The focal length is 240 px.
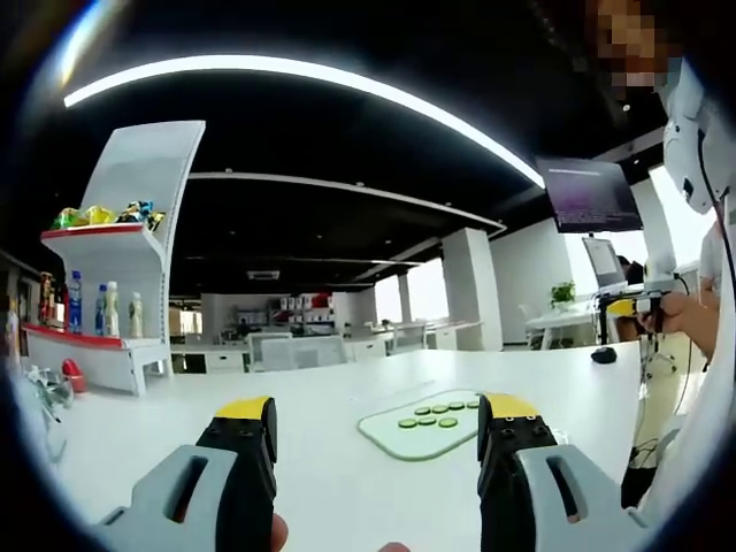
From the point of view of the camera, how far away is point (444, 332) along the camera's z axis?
3.28m

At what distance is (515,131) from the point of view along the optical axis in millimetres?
2108

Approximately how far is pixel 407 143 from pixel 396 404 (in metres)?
2.73

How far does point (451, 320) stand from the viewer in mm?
4821

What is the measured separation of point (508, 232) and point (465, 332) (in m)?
2.56

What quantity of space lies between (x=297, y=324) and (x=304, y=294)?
0.81 m

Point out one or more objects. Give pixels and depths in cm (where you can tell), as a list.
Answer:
- monitor (590,196)
- pale green cutting board (397,437): 32.9 cm

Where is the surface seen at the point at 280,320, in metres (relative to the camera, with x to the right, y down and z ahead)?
(-2.438, 1.022, 5.820)

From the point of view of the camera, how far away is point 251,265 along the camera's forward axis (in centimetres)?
524.5

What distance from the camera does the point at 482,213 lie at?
13.517 ft

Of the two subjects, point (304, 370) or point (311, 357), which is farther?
point (311, 357)

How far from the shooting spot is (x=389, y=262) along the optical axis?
19.244ft

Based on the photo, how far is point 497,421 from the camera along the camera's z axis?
0.253 ft

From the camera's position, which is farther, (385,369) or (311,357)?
(311,357)

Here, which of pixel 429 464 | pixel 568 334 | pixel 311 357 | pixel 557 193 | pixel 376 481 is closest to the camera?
pixel 376 481

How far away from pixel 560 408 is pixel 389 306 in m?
5.72

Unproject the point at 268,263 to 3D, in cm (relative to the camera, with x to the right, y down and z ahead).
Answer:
(-255.2, -38.6, 540.4)

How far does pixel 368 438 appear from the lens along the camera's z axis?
0.34m
